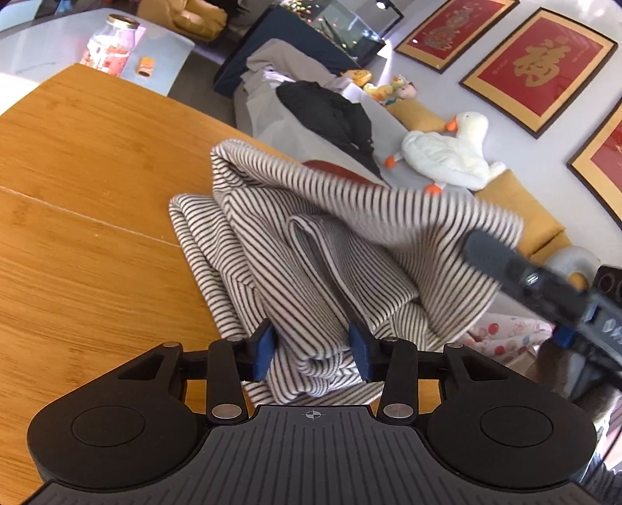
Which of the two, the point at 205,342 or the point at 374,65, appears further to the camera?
the point at 374,65

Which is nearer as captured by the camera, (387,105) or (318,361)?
(318,361)

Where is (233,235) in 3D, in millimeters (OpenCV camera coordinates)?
(-47, -13, 172)

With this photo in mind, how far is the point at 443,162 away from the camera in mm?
1145

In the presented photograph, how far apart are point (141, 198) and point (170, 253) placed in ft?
0.183

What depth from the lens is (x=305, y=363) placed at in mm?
134

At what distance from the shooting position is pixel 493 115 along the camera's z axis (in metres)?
1.259

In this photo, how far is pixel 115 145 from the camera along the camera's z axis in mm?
203

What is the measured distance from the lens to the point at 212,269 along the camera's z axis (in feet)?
0.582

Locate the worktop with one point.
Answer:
(97, 194)

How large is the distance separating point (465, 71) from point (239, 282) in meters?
2.070

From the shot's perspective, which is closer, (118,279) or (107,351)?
(107,351)

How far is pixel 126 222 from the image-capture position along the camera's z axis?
0.171 m

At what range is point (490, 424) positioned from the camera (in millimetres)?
49

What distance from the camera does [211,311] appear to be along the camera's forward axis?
16.6 centimetres

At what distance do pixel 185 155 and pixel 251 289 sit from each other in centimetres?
19.2

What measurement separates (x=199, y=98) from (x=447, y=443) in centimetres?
218.3

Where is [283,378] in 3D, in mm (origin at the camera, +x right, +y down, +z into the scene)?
(-14, 60, 134)
